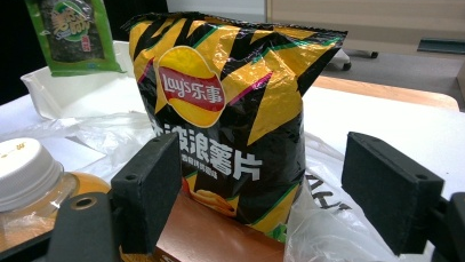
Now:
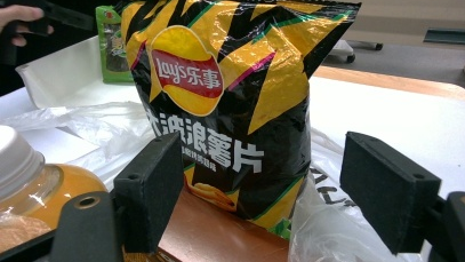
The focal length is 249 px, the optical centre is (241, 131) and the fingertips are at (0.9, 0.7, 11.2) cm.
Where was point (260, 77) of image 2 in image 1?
[258, 94]
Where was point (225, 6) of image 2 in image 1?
[227, 30]
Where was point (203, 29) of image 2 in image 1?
[207, 50]
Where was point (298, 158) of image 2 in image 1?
[294, 166]
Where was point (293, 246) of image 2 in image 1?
[288, 248]
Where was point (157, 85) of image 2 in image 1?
[162, 98]
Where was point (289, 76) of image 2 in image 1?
[285, 94]
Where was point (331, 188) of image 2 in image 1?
[327, 192]
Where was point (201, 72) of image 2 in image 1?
[205, 88]
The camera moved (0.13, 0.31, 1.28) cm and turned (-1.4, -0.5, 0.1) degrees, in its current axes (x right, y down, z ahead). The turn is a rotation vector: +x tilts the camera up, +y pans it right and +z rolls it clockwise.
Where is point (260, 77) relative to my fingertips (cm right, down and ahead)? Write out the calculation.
Same point in image 1: (258, 94)
Lens distortion: small
Without the rotation = (258, 94) rotated by (1.4, 0.5, -0.1) degrees = (260, 88)
Shift in y = 88 - 77 = 11 px
Pixels from centre = 88 - 131 = -43 px
Depth = (focal length · move down - pixels from centre · move ahead) / shift = (249 · 0.31 - (-43) · 1.28) / 11 = (77.19 - (-55.04)) / 11 = 132.23 / 11 = 12.0 cm
Right of the camera = (x - centre x) · depth / focal length = (260 - 241) · 12.0 / 249 = 0.9 cm
Down from the camera = (y - centre y) · depth / focal length = (77 - 131) · 12.0 / 249 = -2.6 cm
From the fingertips = (right, down, depth) - fingertips = (0.9, -2.6, 12.0) - (0.9, 0.7, 11.2) = (0.0, -3.3, 0.8) cm
Would the fingertips close on that exact spot? no
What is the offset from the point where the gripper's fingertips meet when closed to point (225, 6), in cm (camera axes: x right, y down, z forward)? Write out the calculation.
Same point in image 1: (227, 30)
Lens distortion: small
Without the rotation = (227, 30) rotated by (1.4, 0.5, -0.1) degrees = (229, 23)
Shift in y = 23 - 6 = 17 px
Pixels from centre = 23 - 131 = -108 px
Depth = (focal length · move down - pixels from centre · move ahead) / shift = (249 · 0.31 - (-108) · 1.28) / 17 = (77.19 - (-138.24)) / 17 = 215.43 / 17 = 12.7 cm
Right of the camera = (x - centre x) · depth / focal length = (225 - 241) · 12.7 / 249 = -0.8 cm
Down from the camera = (y - centre y) · depth / focal length = (6 - 131) · 12.7 / 249 = -6.4 cm
From the fingertips = (right, down, depth) - fingertips = (-0.8, -6.4, 12.7) - (0.9, 0.7, 11.2) = (-1.7, -7.1, 1.5) cm
Would the fingertips close on that exact spot? no
